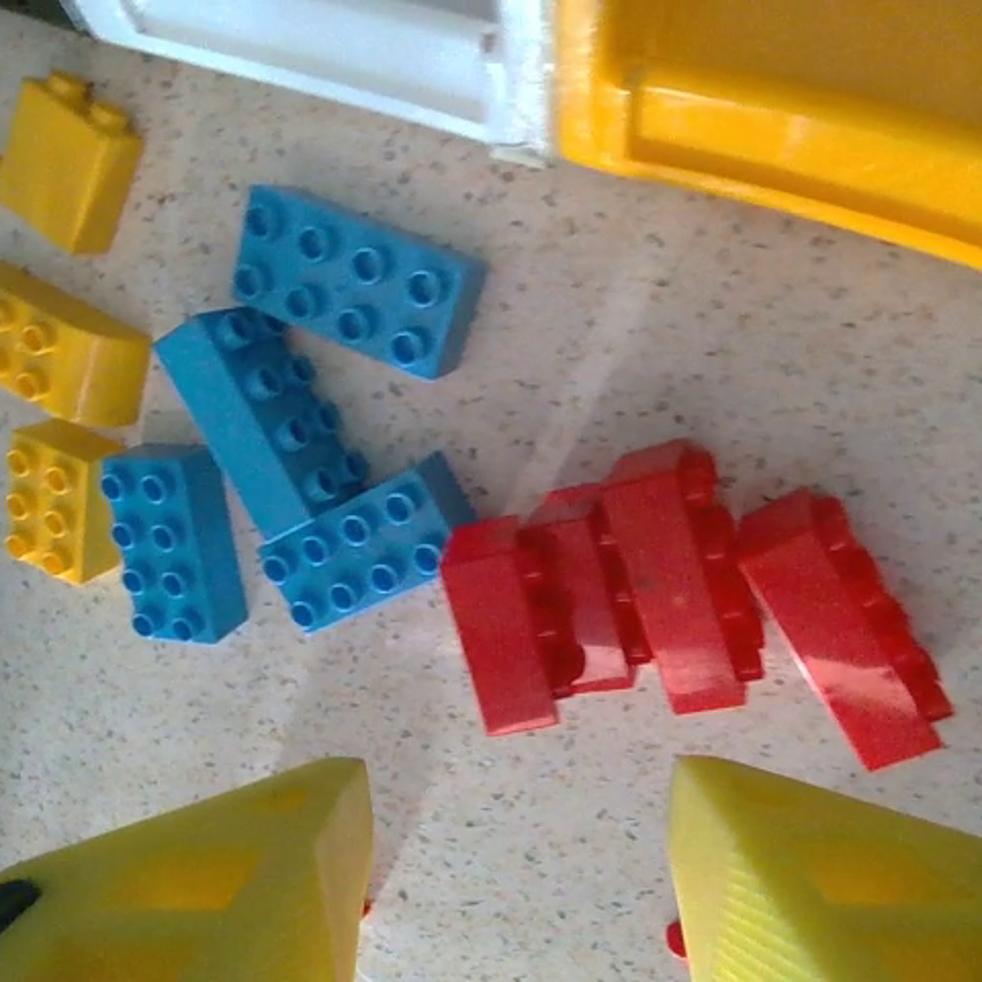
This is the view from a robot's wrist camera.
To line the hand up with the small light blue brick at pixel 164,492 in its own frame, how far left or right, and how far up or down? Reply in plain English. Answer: In the end effector's frame, pointing the fingers straight at the small light blue brick at pixel 164,492 calls for a shift of 10.6 cm left and 3.4 cm down.
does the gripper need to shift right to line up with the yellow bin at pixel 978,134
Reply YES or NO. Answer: YES
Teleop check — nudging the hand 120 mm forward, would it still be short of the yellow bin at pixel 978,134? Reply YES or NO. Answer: NO
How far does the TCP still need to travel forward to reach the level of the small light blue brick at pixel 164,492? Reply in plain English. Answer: The small light blue brick at pixel 164,492 lies ahead of the gripper tips, along the gripper axis, by 15.1 cm.
